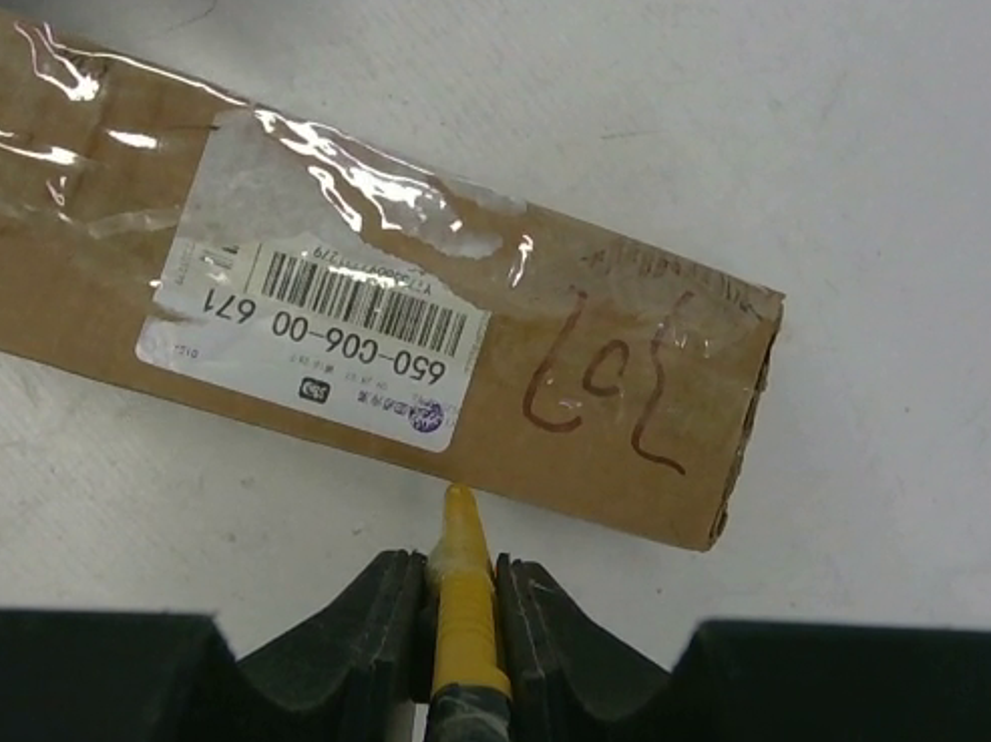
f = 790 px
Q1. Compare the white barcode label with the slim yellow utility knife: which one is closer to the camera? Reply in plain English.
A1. The slim yellow utility knife is closer to the camera.

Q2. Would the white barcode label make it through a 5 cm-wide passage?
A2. Yes

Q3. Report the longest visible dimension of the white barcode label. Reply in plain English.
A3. It comes to about 7.1 cm.

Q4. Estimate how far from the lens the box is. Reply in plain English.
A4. 16.9 cm, roughly.

